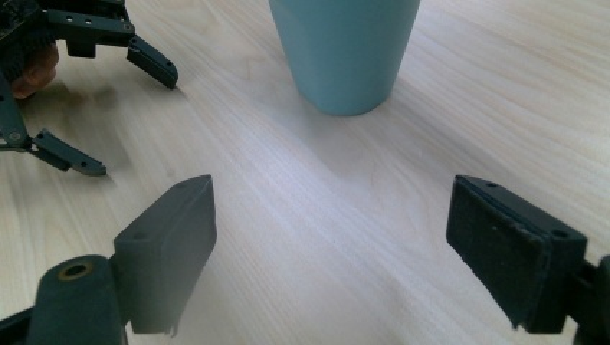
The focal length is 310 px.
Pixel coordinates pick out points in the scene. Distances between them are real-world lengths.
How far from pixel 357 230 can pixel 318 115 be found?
86mm

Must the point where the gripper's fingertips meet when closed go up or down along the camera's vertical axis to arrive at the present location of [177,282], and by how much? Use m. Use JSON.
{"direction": "down", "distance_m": 0.017}

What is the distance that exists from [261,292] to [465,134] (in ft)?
0.50

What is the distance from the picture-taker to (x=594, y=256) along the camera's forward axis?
0.15m

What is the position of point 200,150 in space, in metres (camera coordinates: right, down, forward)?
(-0.070, -0.016, 0.213)

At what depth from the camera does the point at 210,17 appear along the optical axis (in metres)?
0.29

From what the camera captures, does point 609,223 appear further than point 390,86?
No

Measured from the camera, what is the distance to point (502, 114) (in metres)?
0.20

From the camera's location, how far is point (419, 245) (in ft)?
0.53

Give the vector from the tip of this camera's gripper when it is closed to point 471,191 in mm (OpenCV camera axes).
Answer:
(36, -3, -28)

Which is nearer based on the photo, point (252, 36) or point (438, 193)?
point (438, 193)

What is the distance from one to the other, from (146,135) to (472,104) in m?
0.23

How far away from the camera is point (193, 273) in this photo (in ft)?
0.27

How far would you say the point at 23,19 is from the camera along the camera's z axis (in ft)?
0.62

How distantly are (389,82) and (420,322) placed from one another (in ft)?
0.46

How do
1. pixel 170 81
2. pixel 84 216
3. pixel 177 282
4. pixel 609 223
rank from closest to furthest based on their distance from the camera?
pixel 177 282 → pixel 609 223 → pixel 84 216 → pixel 170 81

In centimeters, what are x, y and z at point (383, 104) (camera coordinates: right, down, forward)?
(5.5, -4.7, 21.4)

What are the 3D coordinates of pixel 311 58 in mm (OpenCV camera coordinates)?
(4, -64, 173)

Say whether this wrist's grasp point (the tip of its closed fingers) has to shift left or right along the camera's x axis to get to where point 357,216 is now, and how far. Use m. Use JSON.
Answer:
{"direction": "right", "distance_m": 0.021}

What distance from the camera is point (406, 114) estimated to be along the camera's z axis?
207 mm

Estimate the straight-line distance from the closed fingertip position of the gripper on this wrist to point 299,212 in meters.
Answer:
0.07

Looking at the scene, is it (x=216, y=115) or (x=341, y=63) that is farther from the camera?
(x=216, y=115)

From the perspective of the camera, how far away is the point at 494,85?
0.693ft

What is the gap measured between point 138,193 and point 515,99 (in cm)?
25.3

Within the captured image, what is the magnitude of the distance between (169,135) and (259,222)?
100mm

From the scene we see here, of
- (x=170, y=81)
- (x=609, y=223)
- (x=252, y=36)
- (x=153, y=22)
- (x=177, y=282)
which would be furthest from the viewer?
(x=153, y=22)

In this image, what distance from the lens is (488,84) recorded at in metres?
0.21
